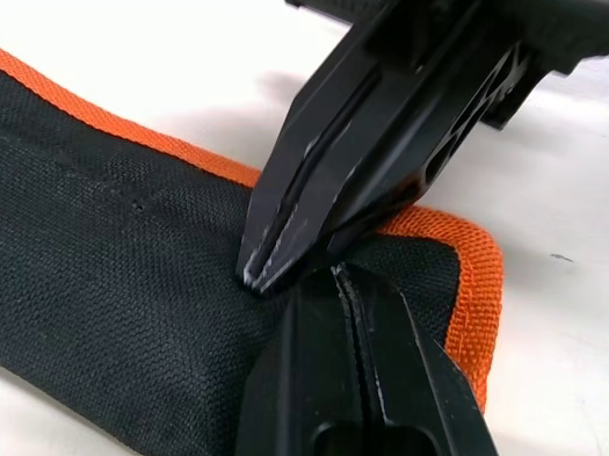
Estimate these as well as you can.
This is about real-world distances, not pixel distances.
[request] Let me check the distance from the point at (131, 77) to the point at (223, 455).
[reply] About 11.9 cm
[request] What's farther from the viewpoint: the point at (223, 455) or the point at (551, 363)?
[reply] The point at (551, 363)
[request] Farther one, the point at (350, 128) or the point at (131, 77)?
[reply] The point at (131, 77)
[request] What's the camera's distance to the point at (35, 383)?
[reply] About 8.4 cm
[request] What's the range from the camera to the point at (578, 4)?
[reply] About 8.6 cm
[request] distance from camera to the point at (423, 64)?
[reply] About 9.5 cm
